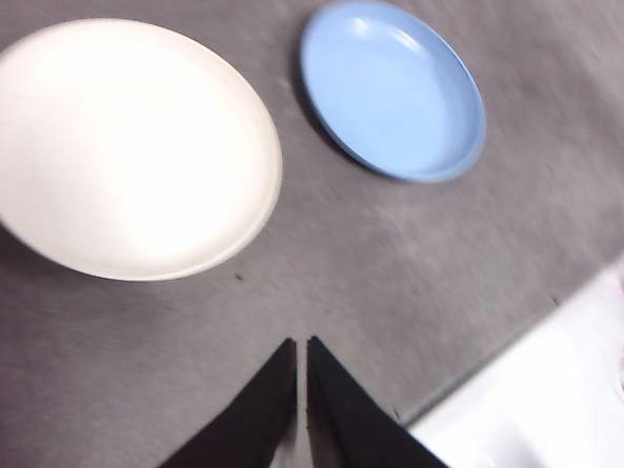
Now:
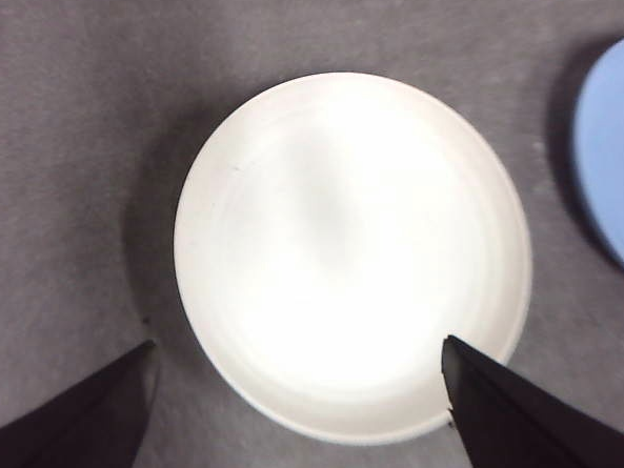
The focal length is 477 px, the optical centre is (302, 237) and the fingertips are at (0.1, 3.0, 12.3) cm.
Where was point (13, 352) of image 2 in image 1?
out of view
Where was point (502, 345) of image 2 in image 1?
[259, 213]
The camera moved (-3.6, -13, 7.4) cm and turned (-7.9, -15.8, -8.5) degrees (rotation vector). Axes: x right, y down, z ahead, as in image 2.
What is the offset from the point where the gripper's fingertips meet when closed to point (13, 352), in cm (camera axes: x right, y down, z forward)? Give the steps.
Same point in image 1: out of view, so can't triangulate
Estimated depth ≈ 24.8 cm
Right of the camera = (x - centre x) × depth / focal length = (13 - 302) × 24.8 / 477 = -15.0 cm
Down from the camera = (y - centre y) × depth / focal length = (352 - 237) × 24.8 / 477 = 6.0 cm
Offset = (right, down, depth) - fingertips = (-15.0, 6.0, 24.8) - (0.1, 3.0, 12.3) = (-15.1, 3.0, 12.5) cm
Between the fingers? no
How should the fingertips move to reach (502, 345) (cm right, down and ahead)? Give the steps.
Same point in image 1: (259, 213)
Lens distortion: small
Without the rotation = (259, 213) rotated by (7.9, 15.8, 8.5) degrees = (401, 149)
Disparity in y = 149 - 345 = -196 px
Pixels from centre = 149 - 237 = -88 px
Depth = (focal length × move down - pixels from centre × move ahead) / disparity = (477 × (-13) - (-88) × 7.4) / (-196) = (-6201 - (-651.2)) / (-196) = -5549.8 / (-196) = 28.3 cm
Right of the camera = (x - centre x) × depth / focal length = (502 - 302) × 28.3 / 477 = 11.9 cm
Down from the camera = (y - centre y) × depth / focal length = (345 - 237) × 28.3 / 477 = 6.4 cm
Offset = (right, down, depth) - fingertips = (11.9, 6.4, 28.3) - (0.1, 3.0, 12.3) = (11.8, 3.4, 16.0) cm
Between the fingers? no
